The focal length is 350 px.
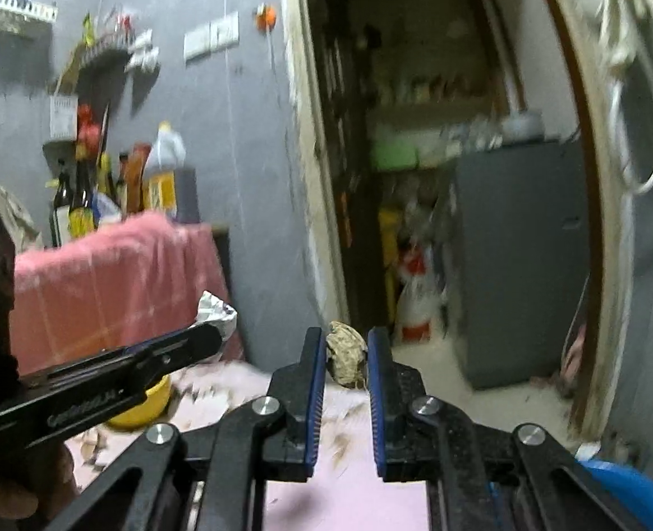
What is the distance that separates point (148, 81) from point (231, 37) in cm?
29.3

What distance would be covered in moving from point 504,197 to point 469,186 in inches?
4.78

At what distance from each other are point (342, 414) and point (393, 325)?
138.5cm

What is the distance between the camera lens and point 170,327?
58.4cm

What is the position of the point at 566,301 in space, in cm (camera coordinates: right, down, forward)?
(82.0, 13.0, 96.9)

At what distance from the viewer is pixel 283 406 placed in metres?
0.08

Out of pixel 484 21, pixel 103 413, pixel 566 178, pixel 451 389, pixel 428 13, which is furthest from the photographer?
pixel 428 13

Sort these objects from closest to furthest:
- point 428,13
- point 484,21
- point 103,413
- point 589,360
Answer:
point 103,413, point 589,360, point 484,21, point 428,13

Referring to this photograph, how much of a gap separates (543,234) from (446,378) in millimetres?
684

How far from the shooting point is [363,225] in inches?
62.27

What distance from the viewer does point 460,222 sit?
1.03 m

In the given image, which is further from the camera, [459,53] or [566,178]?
[459,53]

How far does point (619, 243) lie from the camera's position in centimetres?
58.4

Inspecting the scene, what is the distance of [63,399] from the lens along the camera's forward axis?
0.298 ft

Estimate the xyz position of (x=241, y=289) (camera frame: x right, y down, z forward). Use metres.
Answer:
(-0.212, 0.060, 0.843)

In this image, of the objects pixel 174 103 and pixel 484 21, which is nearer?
pixel 174 103

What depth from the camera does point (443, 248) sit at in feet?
4.93

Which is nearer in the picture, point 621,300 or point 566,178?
point 621,300

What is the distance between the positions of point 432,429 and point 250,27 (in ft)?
3.01

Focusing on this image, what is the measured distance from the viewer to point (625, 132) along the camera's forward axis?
511mm

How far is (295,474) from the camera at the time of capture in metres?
0.07

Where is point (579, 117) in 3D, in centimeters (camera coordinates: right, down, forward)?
(64.2, -37.3, 64.1)

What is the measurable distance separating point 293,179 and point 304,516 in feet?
2.18
